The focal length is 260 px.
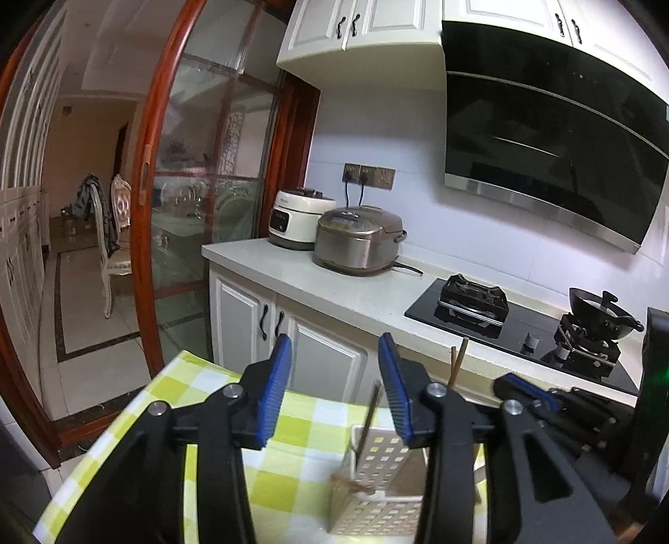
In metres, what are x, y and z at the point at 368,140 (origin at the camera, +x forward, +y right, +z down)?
(1.124, 0.161, -0.618)

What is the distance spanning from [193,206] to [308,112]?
2.539 feet

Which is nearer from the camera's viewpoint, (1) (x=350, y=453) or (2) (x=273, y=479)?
(1) (x=350, y=453)

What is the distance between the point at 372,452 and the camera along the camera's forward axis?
0.227 m

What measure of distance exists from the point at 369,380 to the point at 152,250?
0.928 metres

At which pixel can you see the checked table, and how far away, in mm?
[290,461], 297 mm

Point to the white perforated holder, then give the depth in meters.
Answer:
[379, 456], 0.229 meters

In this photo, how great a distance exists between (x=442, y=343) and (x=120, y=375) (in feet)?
5.435

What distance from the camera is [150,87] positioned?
603 mm

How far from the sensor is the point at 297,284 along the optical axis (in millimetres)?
709

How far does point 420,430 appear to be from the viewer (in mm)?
66

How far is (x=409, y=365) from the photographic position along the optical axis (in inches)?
3.77

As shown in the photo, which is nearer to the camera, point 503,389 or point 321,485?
point 503,389

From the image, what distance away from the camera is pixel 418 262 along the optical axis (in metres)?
1.080

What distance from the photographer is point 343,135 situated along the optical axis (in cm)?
118.6

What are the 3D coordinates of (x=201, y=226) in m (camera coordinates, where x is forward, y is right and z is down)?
(1.067, -0.598, -0.207)

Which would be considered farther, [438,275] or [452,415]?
[438,275]

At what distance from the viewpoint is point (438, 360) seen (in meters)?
0.512

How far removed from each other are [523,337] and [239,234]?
4.273 ft
